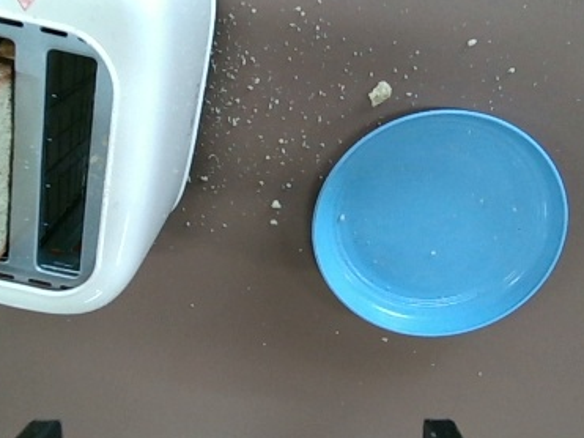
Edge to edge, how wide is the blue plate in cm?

Roughly 19.8 centimetres.

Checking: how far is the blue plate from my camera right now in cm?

Depth: 49.3 centimetres.

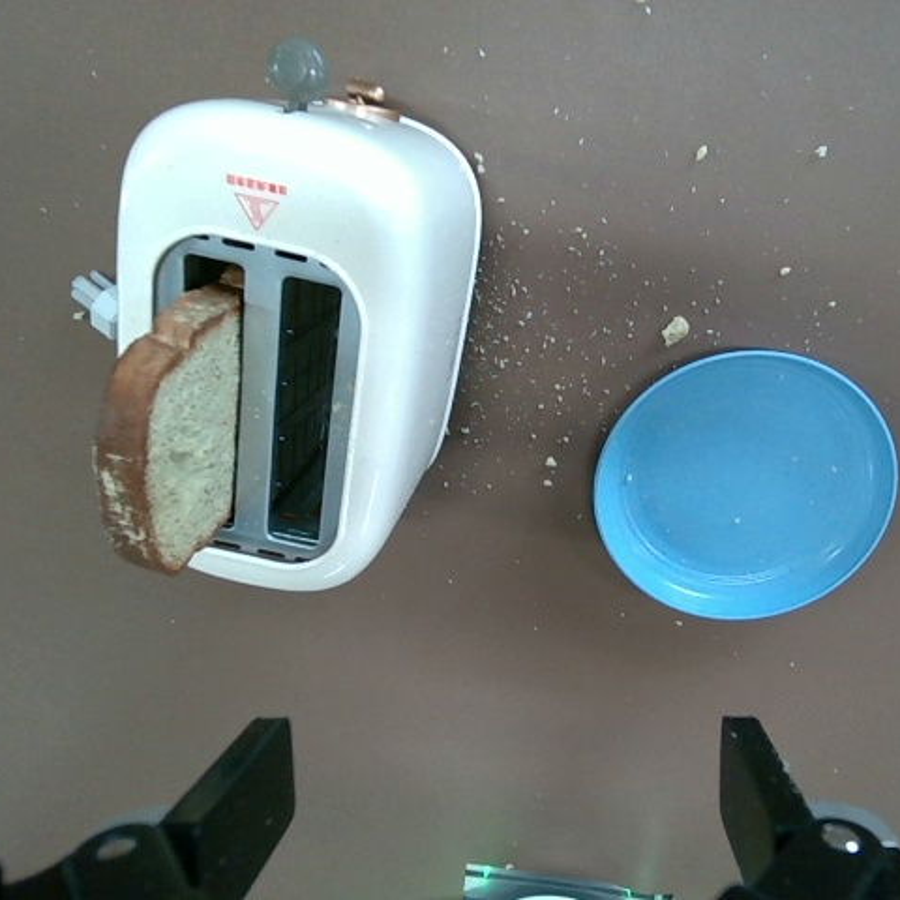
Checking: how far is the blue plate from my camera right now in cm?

Depth: 49.5 centimetres.

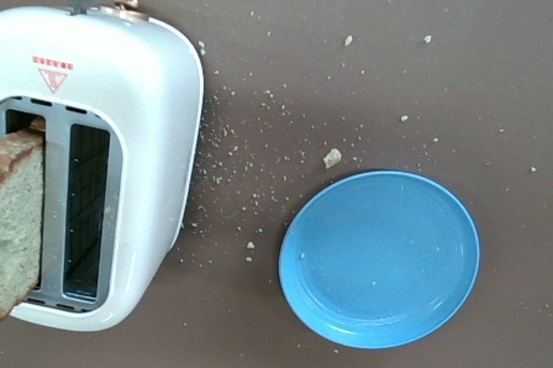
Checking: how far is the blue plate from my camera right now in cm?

Depth: 49.3 centimetres.

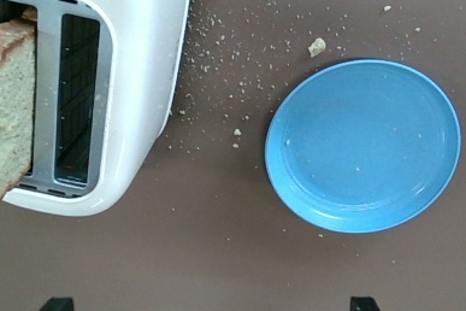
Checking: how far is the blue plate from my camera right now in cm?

Depth: 49.3 centimetres.

